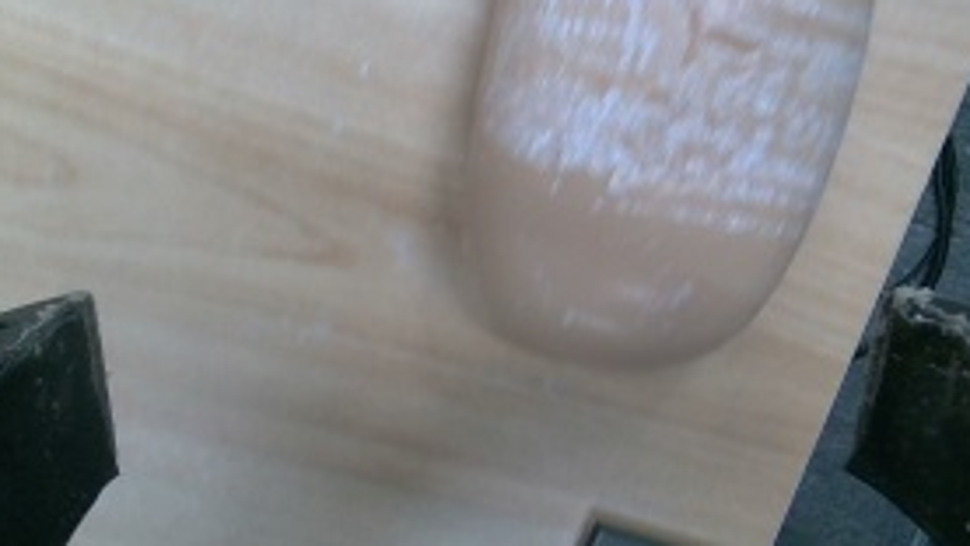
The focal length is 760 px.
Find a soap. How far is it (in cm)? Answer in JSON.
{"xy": [670, 120], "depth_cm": 11.1}
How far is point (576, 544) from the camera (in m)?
0.156
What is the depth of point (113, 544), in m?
0.153
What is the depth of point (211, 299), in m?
0.142
